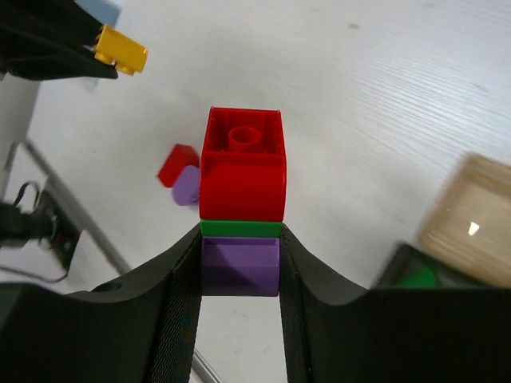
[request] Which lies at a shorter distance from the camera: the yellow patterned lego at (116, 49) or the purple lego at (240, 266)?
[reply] purple lego
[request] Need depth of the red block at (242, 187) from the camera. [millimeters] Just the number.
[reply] 114
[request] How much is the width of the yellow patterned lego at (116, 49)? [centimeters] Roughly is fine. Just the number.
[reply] 2
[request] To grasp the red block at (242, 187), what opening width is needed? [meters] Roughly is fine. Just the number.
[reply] 0.03
